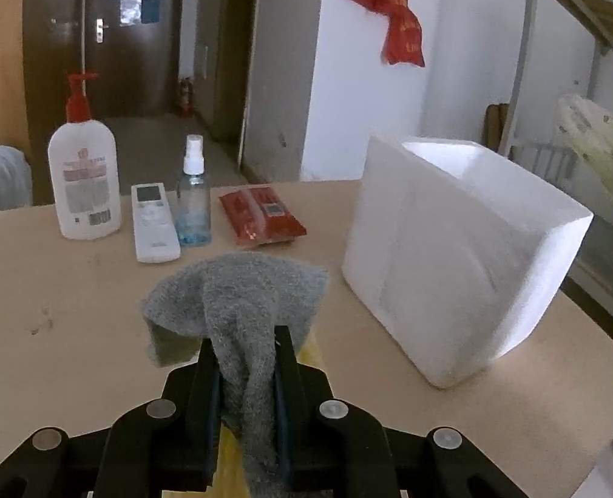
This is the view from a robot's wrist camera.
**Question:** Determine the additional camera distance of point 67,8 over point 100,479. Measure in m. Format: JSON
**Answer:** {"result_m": 1.80}

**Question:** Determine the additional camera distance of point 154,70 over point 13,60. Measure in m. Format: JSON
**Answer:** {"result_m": 2.37}

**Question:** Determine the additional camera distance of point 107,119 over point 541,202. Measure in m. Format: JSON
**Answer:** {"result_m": 2.98}

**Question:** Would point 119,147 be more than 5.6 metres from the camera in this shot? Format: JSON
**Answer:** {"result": false}

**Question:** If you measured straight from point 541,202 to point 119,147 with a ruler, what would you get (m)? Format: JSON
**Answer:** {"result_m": 3.11}

